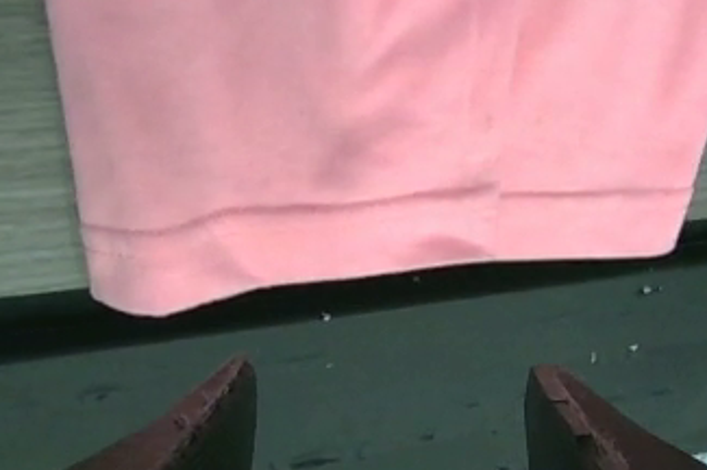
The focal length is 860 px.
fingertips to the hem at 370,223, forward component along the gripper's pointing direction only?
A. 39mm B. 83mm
B.
